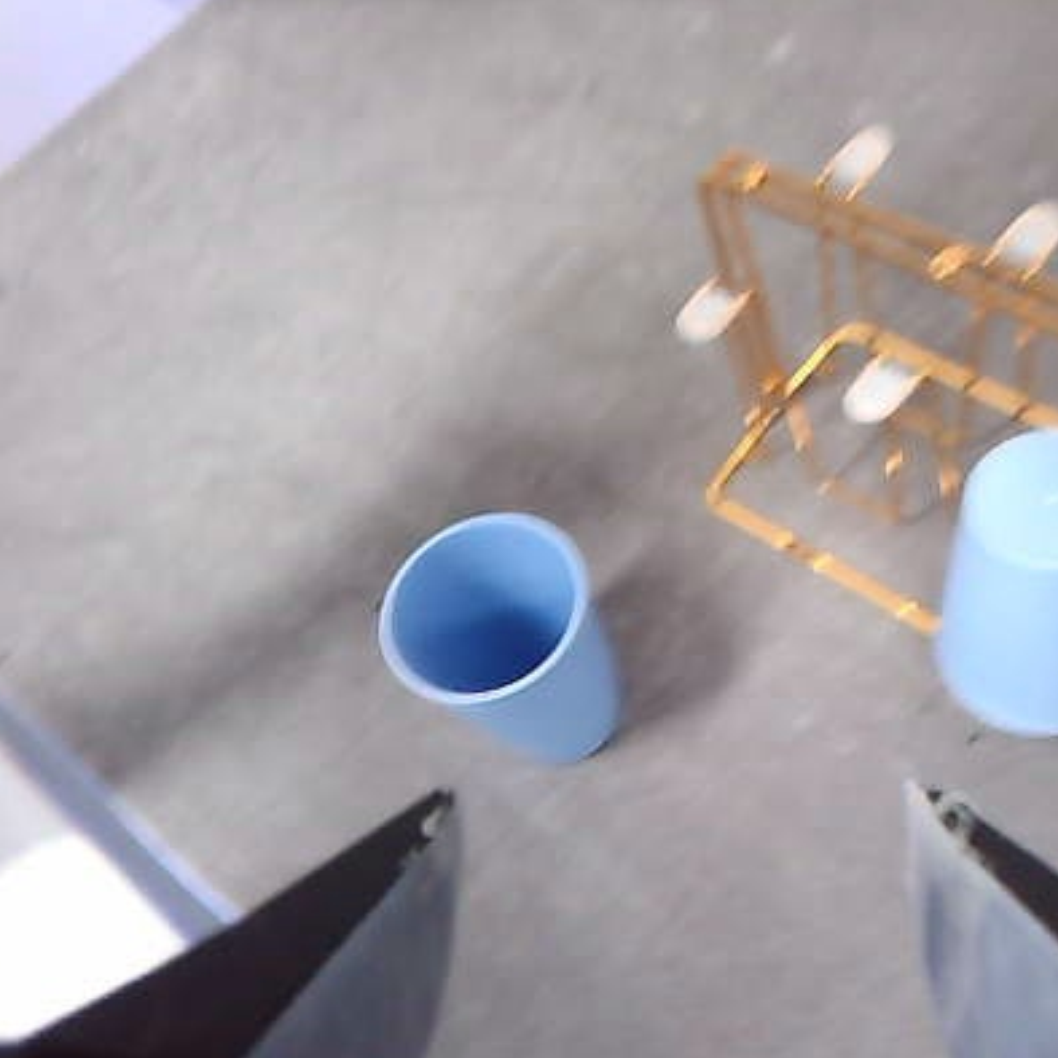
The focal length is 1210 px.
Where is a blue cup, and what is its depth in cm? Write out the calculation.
Pixel: (490, 632)
Edges: (403, 565), (618, 682)
Span in the image = sqrt((618 - 403)^2 + (682 - 565)^2) = 245 px
True span: about 10.4 cm
Depth = focal length * true span / span in the image = 1210 * 10.4 / 245 = 51.4 cm
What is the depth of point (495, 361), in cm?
67.2
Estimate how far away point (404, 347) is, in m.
0.69
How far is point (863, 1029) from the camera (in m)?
0.47
